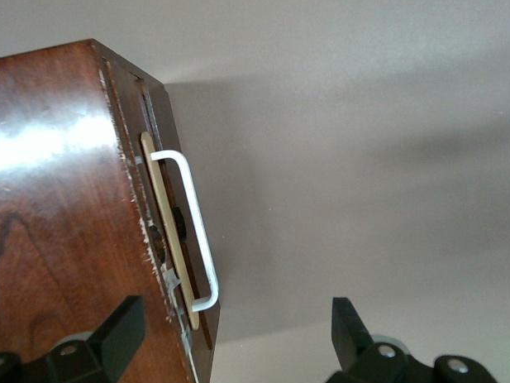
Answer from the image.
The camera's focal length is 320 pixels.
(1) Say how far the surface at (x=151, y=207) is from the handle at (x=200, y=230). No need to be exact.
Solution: about 0.05 meters
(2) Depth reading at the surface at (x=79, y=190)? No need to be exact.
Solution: about 0.25 meters
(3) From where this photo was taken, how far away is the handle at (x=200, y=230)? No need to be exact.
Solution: about 0.32 meters
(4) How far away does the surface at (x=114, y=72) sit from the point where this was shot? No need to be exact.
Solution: about 0.26 meters
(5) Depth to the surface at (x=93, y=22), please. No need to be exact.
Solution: about 0.43 meters
